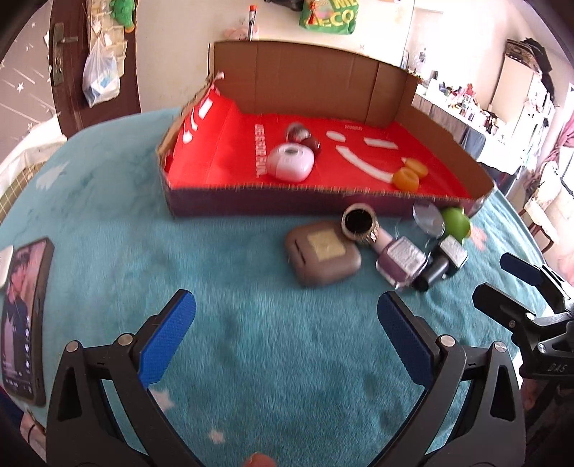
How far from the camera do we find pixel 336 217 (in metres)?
0.198

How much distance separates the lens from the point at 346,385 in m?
0.105

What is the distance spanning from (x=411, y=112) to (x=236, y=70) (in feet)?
1.046

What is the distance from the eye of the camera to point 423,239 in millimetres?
167

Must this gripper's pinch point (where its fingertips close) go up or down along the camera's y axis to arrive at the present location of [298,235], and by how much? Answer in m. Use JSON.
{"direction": "up", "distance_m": 0.031}

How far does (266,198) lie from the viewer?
162 millimetres

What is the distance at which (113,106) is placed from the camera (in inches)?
29.33

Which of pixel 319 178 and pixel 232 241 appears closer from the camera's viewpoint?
pixel 232 241

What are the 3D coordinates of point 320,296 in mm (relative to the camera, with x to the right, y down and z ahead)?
(24, 46, 146)

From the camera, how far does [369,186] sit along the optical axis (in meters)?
0.236

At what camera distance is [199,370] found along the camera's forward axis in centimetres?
10.2

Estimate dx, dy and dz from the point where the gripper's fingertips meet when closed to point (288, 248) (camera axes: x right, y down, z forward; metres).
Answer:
(0.003, -0.022, 0.025)

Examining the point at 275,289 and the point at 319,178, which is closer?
the point at 275,289

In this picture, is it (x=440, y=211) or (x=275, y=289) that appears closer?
(x=275, y=289)

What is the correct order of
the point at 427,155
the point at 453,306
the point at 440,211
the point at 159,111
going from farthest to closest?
the point at 159,111
the point at 427,155
the point at 440,211
the point at 453,306

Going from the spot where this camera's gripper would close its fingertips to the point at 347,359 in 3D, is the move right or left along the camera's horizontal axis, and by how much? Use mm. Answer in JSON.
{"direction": "right", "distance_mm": 39}

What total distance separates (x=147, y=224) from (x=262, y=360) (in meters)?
0.144

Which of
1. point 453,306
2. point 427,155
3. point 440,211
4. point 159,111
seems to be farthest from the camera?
point 159,111

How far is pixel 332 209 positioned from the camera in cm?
18.4

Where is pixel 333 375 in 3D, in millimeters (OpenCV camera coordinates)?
(29, 87, 109)

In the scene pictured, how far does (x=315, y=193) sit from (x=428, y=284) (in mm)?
115

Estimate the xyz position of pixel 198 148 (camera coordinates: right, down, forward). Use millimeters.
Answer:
(-89, -83, 206)

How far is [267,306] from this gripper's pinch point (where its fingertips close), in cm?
1.9

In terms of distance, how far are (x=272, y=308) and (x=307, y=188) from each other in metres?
0.085

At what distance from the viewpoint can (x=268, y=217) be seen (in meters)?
0.188

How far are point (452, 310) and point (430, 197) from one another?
0.346ft

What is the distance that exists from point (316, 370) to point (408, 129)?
1.361 feet
